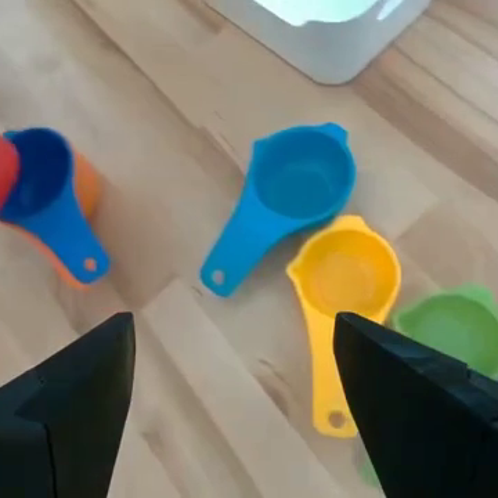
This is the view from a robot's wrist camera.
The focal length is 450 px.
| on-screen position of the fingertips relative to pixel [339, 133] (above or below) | below |
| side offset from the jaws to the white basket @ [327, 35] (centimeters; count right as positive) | 8 |
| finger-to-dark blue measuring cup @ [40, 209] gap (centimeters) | 27 |
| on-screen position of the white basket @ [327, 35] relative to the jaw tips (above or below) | above |
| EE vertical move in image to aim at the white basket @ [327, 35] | up |
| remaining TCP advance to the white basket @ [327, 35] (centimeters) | 25 |
